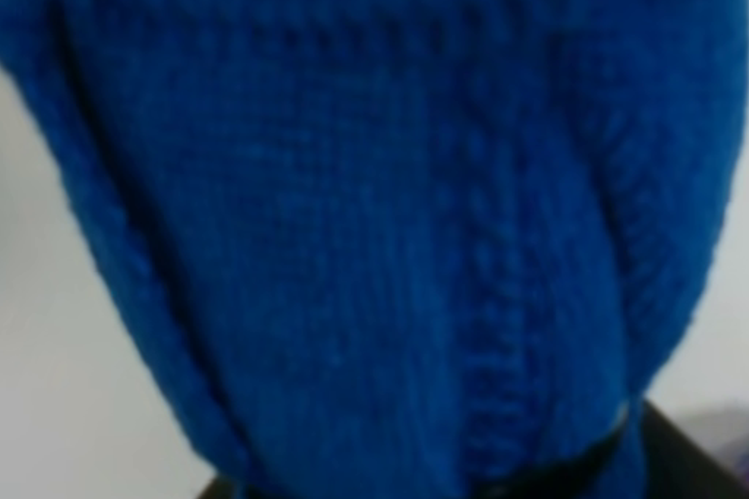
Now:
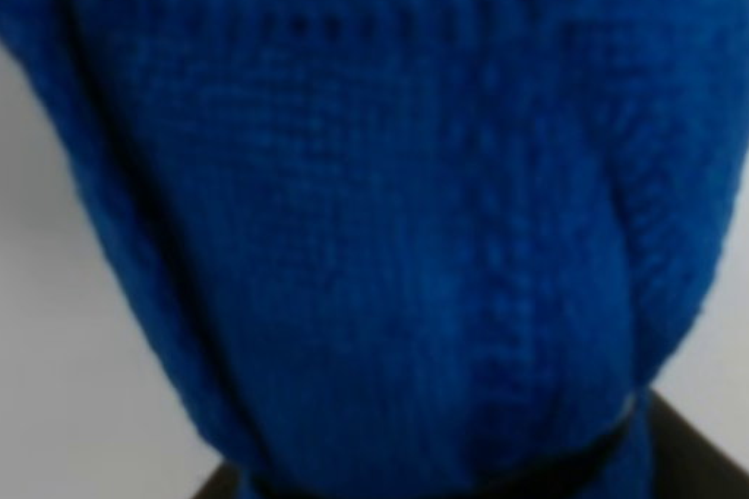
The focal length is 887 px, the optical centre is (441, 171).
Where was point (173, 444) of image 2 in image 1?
out of view
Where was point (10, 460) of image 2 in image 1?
out of view
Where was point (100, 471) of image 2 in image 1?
out of view
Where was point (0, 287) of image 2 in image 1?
out of view
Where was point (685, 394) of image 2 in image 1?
out of view
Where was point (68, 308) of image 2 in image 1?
out of view
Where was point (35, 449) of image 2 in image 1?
out of view
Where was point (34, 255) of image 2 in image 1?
out of view
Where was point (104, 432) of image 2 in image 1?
out of view
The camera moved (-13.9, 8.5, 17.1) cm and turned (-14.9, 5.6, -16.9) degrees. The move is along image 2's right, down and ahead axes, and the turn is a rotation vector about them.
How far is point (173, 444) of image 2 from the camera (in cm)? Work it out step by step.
Same point in image 1: out of view, so can't triangulate
Estimated depth ≈ 25.0 cm
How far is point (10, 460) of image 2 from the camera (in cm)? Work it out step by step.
Same point in image 1: out of view, so can't triangulate
Estimated depth ≈ 24.8 cm
